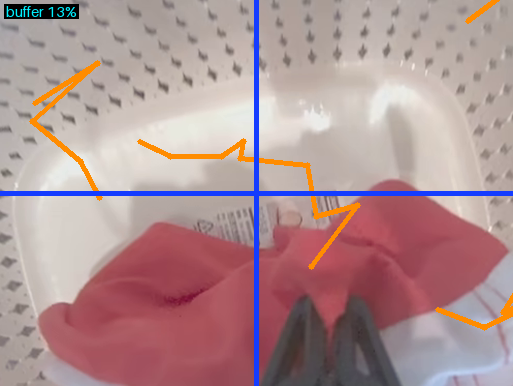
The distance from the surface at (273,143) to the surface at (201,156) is 40 millimetres.
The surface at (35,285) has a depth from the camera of 309 millimetres.
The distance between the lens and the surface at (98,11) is 176 millimetres.
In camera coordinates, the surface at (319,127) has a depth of 284 millimetres.
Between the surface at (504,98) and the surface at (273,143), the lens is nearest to the surface at (504,98).
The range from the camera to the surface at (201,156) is 291 millimetres.
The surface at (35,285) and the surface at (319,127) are 185 millimetres apart.
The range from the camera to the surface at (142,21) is 185 millimetres.
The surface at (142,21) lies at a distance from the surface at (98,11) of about 15 millimetres.
